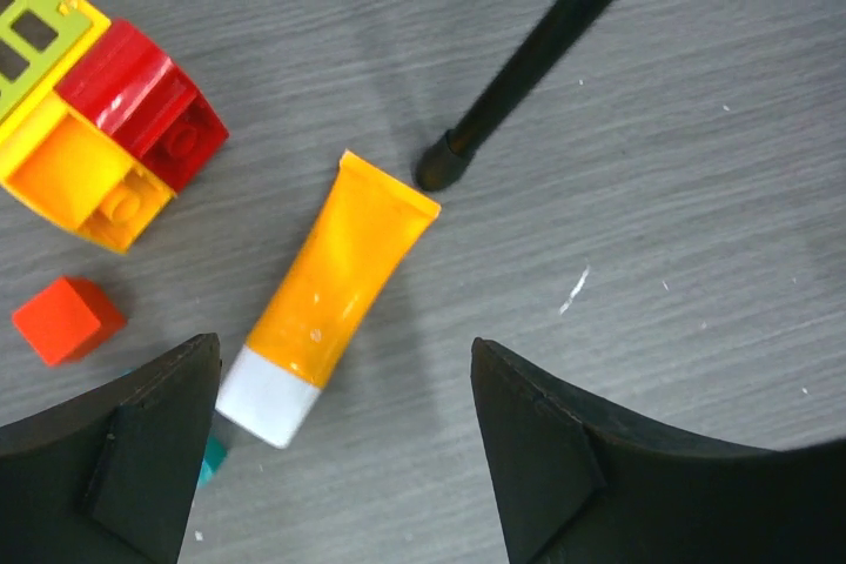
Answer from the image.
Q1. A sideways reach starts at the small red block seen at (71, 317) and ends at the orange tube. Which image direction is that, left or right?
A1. Right

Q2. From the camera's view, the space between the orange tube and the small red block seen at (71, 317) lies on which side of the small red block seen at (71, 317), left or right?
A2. Right

